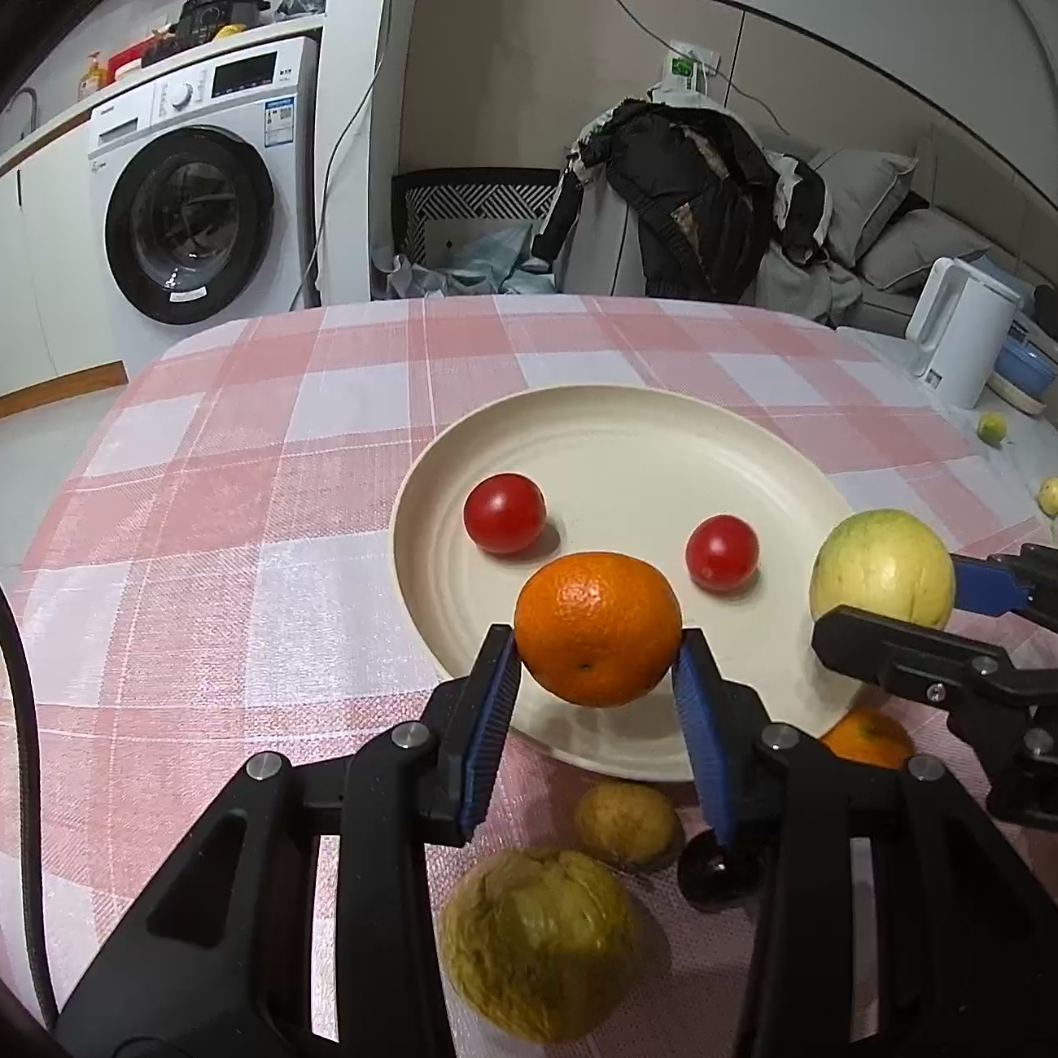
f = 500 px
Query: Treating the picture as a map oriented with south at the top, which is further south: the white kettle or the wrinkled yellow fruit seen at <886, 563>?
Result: The white kettle
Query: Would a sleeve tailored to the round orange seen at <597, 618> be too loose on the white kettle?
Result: No
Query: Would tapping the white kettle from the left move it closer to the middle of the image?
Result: No
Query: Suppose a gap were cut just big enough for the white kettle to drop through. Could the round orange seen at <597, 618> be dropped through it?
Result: Yes
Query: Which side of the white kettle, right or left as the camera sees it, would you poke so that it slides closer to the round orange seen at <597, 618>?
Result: Right
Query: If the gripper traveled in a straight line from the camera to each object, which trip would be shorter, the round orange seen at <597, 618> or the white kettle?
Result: The round orange
